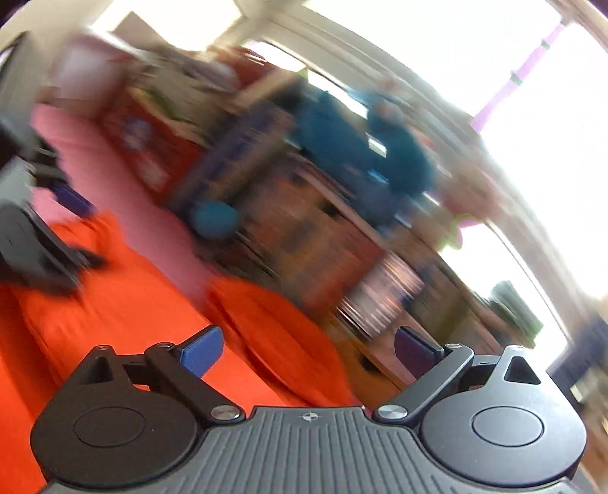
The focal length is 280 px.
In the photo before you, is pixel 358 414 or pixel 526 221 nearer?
pixel 358 414

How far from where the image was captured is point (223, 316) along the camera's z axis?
31.6 cm

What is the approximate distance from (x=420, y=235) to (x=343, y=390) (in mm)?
317

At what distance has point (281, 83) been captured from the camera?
456 millimetres

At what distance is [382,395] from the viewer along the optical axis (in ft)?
1.53

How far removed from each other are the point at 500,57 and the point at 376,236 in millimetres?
681

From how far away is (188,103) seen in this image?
1.364ft

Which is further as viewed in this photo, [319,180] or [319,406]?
[319,180]

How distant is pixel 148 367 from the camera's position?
7.6cm

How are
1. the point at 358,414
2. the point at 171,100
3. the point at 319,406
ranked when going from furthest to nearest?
the point at 171,100
the point at 319,406
the point at 358,414

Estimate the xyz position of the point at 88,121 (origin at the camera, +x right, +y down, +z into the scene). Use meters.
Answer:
(-0.545, -0.346, 0.483)

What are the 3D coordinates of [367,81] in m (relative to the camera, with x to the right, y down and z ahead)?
(0.142, -0.453, 0.609)

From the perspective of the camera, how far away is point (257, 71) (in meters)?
0.47

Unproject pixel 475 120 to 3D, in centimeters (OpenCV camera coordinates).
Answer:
(40.1, -34.5, 55.3)

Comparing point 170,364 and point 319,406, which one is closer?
point 170,364

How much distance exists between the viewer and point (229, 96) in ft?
1.52

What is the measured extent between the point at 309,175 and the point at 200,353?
438 mm

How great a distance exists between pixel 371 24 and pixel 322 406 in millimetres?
906

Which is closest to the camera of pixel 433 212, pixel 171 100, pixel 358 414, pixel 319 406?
pixel 358 414

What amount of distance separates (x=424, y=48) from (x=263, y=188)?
23.25 inches

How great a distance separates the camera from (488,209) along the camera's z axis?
0.50 metres

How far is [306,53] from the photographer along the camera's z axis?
2.085ft

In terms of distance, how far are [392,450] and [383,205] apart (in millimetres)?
488
